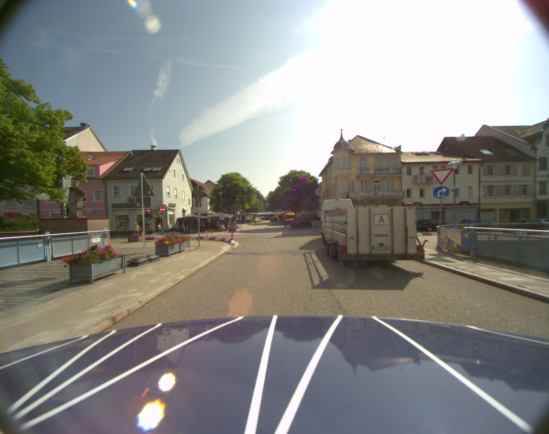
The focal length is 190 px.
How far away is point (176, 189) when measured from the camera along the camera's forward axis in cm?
3076

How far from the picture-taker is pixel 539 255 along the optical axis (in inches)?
184

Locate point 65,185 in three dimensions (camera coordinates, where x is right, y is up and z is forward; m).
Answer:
(-16.84, 2.70, 15.45)

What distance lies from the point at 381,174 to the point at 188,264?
1060 inches

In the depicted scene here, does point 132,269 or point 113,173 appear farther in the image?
point 113,173

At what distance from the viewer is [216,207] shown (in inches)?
1282

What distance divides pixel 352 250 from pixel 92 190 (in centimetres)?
3431

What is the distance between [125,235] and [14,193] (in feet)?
54.6

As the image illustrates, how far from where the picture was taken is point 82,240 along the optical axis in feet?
27.2

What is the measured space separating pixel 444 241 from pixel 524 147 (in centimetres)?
3776

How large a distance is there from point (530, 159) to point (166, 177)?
169 ft

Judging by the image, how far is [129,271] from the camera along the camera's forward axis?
19.5 ft

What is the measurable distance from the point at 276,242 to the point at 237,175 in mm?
23888

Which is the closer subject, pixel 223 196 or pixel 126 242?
pixel 126 242

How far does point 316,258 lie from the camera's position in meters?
8.03

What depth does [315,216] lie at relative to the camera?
49.0 meters

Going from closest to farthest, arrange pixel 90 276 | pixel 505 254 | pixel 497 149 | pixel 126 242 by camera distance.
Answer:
pixel 90 276, pixel 505 254, pixel 126 242, pixel 497 149

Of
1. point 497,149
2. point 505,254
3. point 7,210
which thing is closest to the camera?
point 505,254

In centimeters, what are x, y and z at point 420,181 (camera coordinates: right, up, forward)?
(1958, 504, 2608)

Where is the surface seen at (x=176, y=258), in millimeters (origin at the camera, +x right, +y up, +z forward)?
(-4008, -1594, 7842)

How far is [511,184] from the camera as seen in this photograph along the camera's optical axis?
27.2 meters

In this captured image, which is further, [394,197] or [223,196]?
[223,196]

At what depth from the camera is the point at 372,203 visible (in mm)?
26941
